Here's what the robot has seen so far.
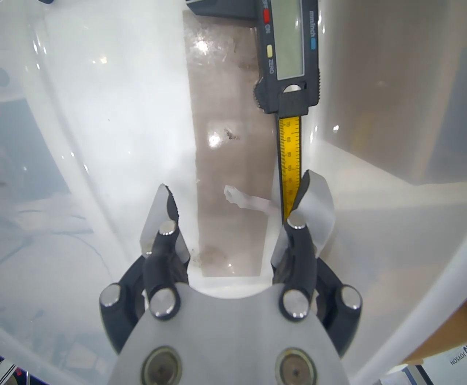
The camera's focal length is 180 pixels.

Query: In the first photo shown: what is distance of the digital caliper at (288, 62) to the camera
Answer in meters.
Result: 0.087 metres
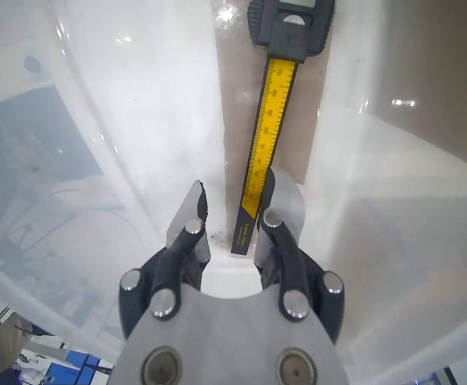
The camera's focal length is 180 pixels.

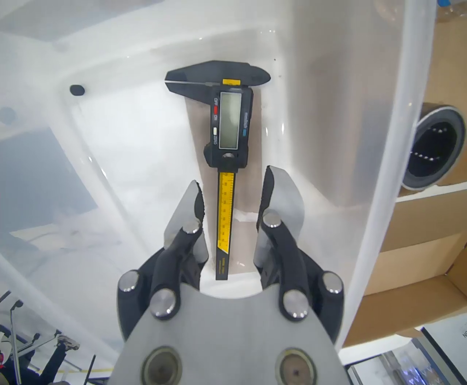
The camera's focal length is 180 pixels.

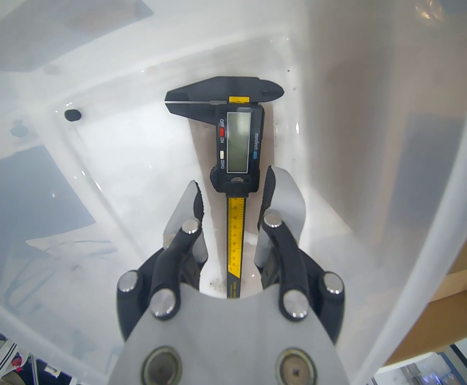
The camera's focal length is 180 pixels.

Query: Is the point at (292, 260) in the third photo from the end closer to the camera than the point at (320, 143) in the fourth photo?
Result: Yes
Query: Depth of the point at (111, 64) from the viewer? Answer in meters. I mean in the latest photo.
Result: 0.103 metres
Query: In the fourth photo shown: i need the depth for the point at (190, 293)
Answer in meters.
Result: 0.061 metres
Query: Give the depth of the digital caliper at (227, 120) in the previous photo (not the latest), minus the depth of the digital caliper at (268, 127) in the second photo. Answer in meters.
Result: 0.022 metres
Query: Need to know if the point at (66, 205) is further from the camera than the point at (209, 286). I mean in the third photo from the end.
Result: No
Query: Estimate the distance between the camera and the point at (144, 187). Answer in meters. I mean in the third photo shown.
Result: 0.165 metres
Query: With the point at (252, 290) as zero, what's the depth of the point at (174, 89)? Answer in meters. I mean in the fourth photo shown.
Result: -0.110 metres
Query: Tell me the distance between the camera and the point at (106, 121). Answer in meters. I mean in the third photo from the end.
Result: 0.118 metres
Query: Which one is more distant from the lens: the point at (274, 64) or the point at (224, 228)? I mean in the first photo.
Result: The point at (224, 228)
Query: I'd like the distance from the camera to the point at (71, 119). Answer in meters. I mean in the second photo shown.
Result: 0.119 metres
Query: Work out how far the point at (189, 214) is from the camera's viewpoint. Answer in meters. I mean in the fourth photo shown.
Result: 0.095 metres
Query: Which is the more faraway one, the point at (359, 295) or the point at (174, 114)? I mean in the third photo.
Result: The point at (174, 114)
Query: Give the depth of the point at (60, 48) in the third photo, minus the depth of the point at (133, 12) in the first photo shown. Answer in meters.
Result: 0.022 metres
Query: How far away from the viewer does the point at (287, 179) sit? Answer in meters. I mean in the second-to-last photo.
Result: 0.105 metres
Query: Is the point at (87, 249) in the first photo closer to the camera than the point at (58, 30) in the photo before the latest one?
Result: No
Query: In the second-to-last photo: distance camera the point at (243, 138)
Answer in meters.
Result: 0.130 metres
